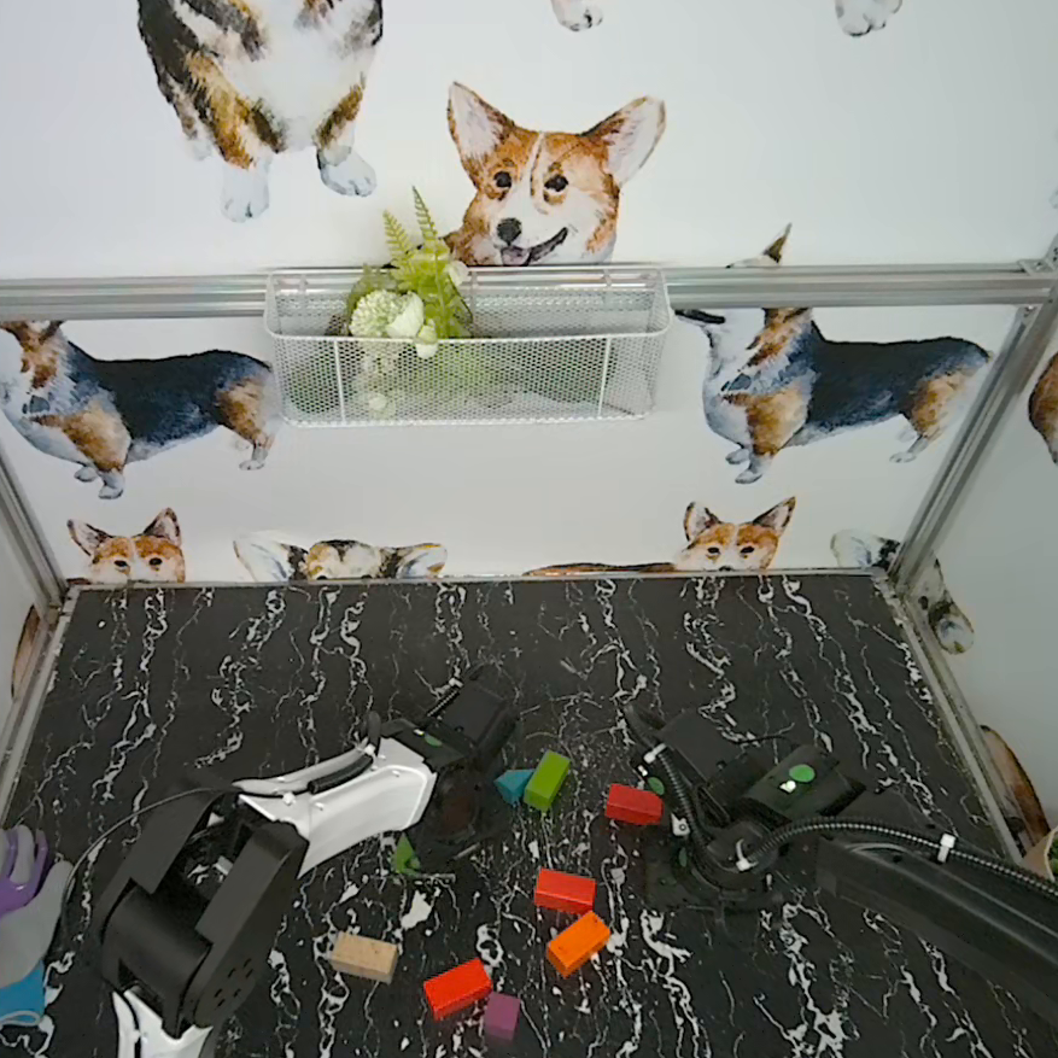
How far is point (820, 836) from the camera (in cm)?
55.3
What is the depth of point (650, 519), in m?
1.228
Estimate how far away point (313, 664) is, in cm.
115.7
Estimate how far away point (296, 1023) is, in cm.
86.5
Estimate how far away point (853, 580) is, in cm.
124.7
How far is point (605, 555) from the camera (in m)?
1.271
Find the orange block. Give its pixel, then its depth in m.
(580, 943), 0.888 m
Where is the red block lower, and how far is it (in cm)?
(451, 992), 85.6 cm
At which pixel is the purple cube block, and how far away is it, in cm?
(504, 1011), 86.2 cm
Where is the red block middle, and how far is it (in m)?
(557, 892), 0.923 m
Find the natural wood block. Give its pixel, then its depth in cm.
(369, 958), 87.7 cm
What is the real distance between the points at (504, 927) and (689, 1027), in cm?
19.9
